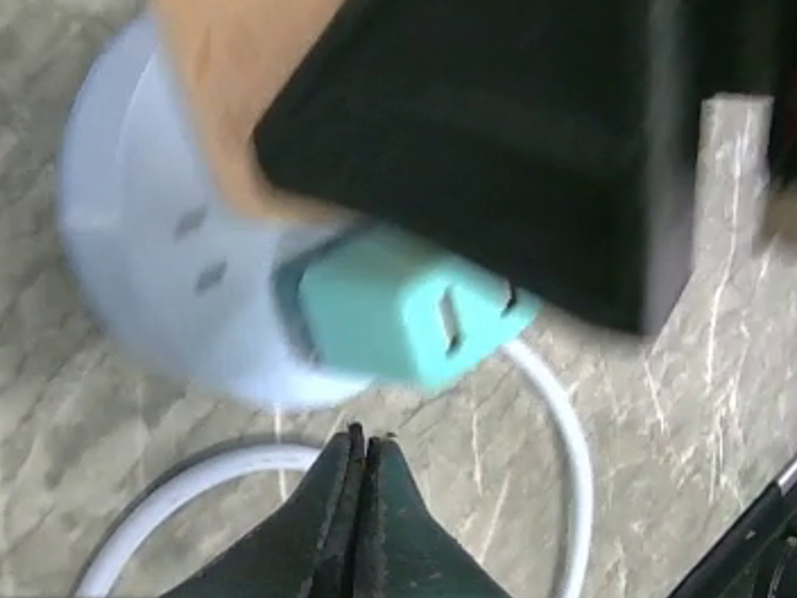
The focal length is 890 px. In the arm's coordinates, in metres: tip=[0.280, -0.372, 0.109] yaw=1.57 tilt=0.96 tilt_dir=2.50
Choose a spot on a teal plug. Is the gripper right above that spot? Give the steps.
Teal plug: pixel (374, 306)
Spot straight below the gripper: (134, 370)
Error right in the image: about 0.019 m
Error up in the image: about 0.022 m
Image right, in the arm's axes = (cos(yaw), sin(yaw)) = (cos(1.57), sin(1.57)) = (0.001, 1.000)
Image up, in the arm's axes = (-sin(yaw), cos(yaw)) = (-1.000, 0.001)
Move = error right * image right + error up * image up = 0.019 * (0.001, 1.000) + 0.022 * (-1.000, 0.001) = (-0.022, 0.019) m
New position = tip + move = (0.280, -0.372) + (-0.022, 0.019) = (0.258, -0.353) m
Length of the move = sqrt((-0.022)^2 + 0.019^2) = 0.029 m
Lined up (within 0.02 m)? 0.029 >= 0.02, so no
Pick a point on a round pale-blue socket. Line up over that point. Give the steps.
Round pale-blue socket: pixel (148, 254)
Spot straight below the gripper: (134, 370)
Error right in the image: about -0.008 m
Error up in the image: about 0.031 m
Image right, in the arm's axes = (cos(yaw), sin(yaw)) = (cos(1.57), sin(1.57)) = (0.001, 1.000)
Image up, in the arm's axes = (-sin(yaw), cos(yaw)) = (-1.000, 0.001)
Move = error right * image right + error up * image up = -0.008 * (0.001, 1.000) + 0.031 * (-1.000, 0.001) = (-0.031, -0.008) m
New position = tip + move = (0.280, -0.372) + (-0.031, -0.008) = (0.249, -0.380) m
Length of the move = sqrt((-0.031)^2 + (-0.008)^2) = 0.032 m
Lined up before the move (within 0.02 m)? 0.032 >= 0.02, so no
